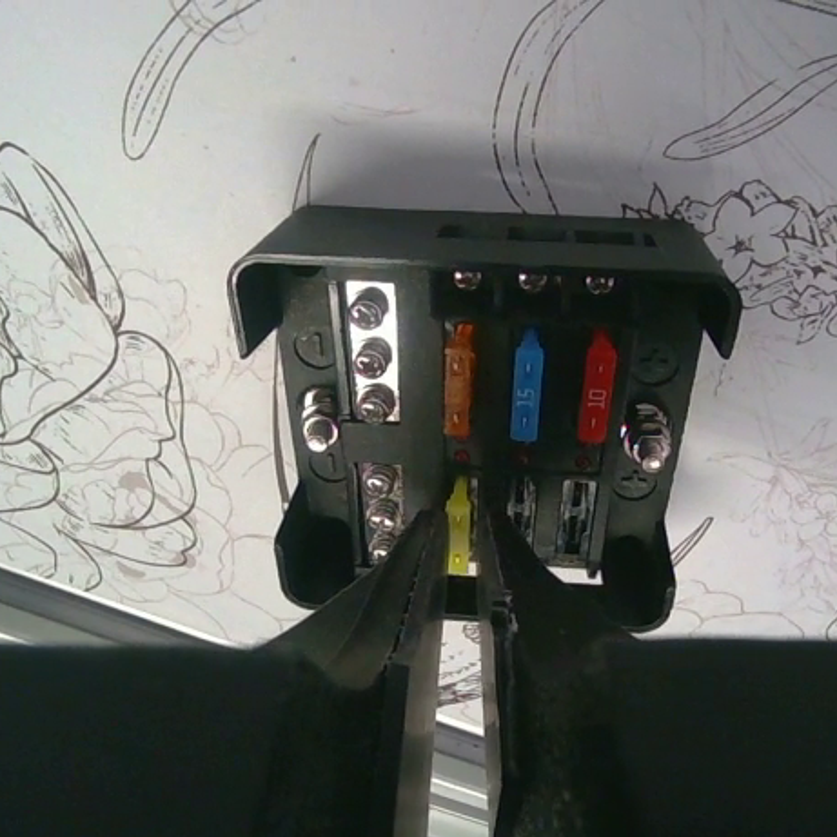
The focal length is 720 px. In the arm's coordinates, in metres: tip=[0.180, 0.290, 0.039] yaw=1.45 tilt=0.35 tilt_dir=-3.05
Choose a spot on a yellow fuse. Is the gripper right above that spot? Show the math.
Yellow fuse: pixel (460, 498)
Spot straight below the gripper: (447, 514)
Offset right in the image ≈ 0.003 m
Offset up in the image ≈ 0.003 m
Image right, in the arm's axes = (cos(yaw), sin(yaw)) = (cos(1.45), sin(1.45)) = (0.121, 0.993)
Image up, in the arm's axes = (-sin(yaw), cos(yaw)) = (-0.993, 0.121)
Move = offset right × image right + offset up × image up = 0.003 × (0.121, 0.993) + 0.003 × (-0.993, 0.121) = (-0.003, 0.003) m
Target = tip + move = (0.180, 0.290) + (-0.003, 0.003) = (0.177, 0.293) m
Distance to move = √((-0.003)² + 0.003²) = 0.004 m
Lined up (within 0.02 m)? 0.004 < 0.02, so yes
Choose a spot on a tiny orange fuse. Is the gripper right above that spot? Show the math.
Tiny orange fuse: pixel (460, 349)
Spot straight below the gripper: (447, 514)
Offset right in the image ≈ 0.003 m
Offset up in the image ≈ 0.039 m
Image right, in the arm's axes = (cos(yaw), sin(yaw)) = (cos(1.45), sin(1.45)) = (0.121, 0.993)
Image up, in the arm's axes = (-sin(yaw), cos(yaw)) = (-0.993, 0.121)
Move = offset right × image right + offset up × image up = 0.003 × (0.121, 0.993) + 0.039 × (-0.993, 0.121) = (-0.038, 0.008) m
Target = tip + move = (0.180, 0.290) + (-0.038, 0.008) = (0.142, 0.298) m
Distance to move = √((-0.038)² + 0.008²) = 0.039 m
Lined up (within 0.02 m)? 0.039 ≥ 0.02, so no
